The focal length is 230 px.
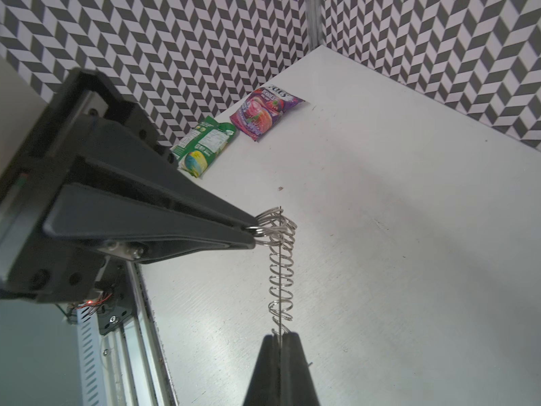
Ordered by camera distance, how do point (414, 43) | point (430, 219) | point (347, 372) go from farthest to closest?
point (414, 43), point (430, 219), point (347, 372)

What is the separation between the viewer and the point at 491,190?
37.0cm

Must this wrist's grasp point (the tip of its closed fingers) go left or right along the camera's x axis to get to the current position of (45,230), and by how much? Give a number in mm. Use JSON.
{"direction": "left", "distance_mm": 84}

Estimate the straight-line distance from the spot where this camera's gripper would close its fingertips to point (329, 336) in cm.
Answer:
27.1

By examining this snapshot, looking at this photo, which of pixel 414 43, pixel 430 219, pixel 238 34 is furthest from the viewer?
pixel 238 34

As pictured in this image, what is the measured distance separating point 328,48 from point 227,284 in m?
0.67

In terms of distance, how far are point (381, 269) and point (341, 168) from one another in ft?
0.64

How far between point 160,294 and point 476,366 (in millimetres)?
476

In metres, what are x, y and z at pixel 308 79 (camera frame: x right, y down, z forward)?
(0.104, -0.314, 0.634)

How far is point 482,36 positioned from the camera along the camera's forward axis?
1.231ft

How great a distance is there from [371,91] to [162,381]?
685 millimetres

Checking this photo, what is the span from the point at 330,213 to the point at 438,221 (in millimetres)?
165

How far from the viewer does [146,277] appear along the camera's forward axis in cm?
43.4

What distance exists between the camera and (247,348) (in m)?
0.33

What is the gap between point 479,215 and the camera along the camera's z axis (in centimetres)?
35.5

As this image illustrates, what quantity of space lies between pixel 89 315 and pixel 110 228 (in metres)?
0.47

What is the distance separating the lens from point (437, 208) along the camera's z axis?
37.5cm

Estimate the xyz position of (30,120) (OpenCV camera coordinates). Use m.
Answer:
(-0.105, -0.033, 0.100)

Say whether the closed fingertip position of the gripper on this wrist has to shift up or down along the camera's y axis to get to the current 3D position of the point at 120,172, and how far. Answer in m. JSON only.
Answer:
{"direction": "up", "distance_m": 0.067}

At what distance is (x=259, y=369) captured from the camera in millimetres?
71

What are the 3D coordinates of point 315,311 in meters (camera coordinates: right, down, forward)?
(0.068, 0.154, 0.338)

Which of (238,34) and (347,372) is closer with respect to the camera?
(347,372)

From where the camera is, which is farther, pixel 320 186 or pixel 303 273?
pixel 320 186

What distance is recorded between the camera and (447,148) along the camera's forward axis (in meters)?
0.43

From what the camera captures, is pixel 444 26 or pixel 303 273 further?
pixel 444 26

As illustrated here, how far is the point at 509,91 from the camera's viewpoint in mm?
379

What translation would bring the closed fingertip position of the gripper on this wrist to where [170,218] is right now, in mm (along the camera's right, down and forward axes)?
(-46, -48, 10)
